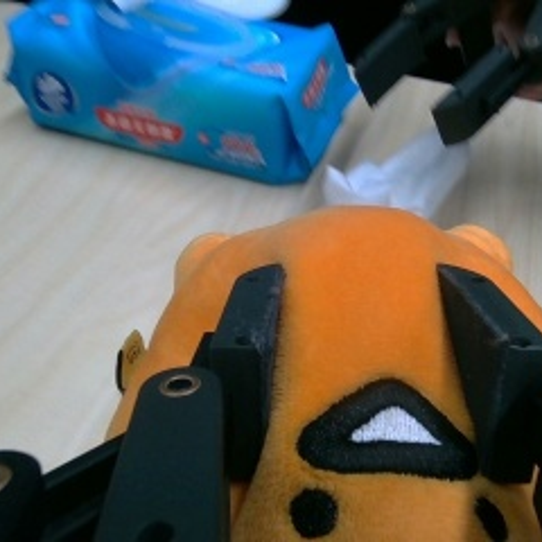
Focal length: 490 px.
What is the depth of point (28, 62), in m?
0.30
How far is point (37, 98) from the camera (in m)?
0.32
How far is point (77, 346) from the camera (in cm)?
22.0
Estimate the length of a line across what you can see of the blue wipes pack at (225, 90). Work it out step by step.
Actual span ≈ 21.3 cm
Endpoints: (12, 52), (343, 112)
Span in pixels = sqrt((343 - 12)^2 + (112 - 52)^2) = 336 px
